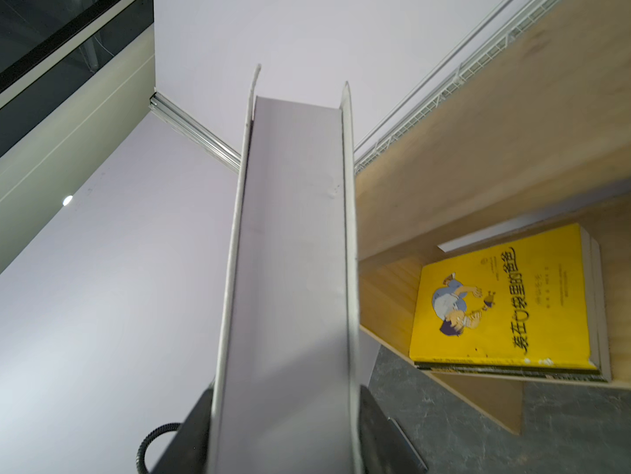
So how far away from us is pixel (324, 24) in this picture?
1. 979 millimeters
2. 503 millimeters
2
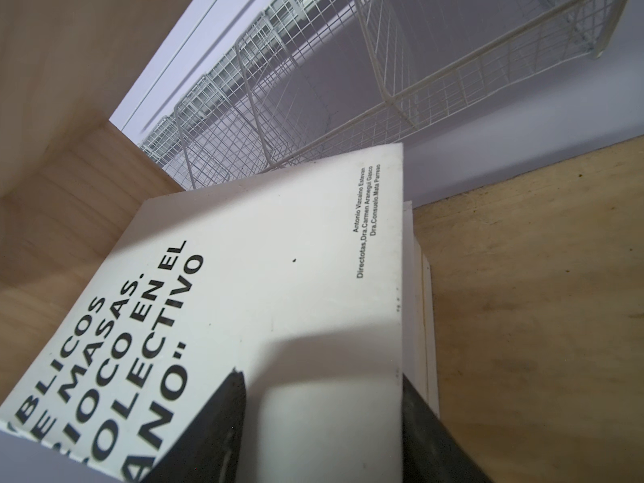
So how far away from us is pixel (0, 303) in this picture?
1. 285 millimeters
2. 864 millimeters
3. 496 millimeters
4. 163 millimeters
4
